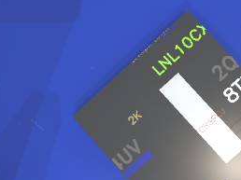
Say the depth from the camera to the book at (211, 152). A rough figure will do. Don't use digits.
Three hundred forty-seven millimetres.
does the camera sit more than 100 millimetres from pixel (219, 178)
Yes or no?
Yes.
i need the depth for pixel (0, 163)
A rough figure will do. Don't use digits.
Three hundred ninety-six millimetres.
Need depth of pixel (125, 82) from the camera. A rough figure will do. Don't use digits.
Three hundred sixty-three millimetres.
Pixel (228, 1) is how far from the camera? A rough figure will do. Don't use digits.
Three hundred seventy-six millimetres.
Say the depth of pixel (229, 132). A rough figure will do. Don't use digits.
Three hundred forty-six millimetres.
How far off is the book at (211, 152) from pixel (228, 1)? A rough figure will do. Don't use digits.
One hundred thirty-four millimetres.
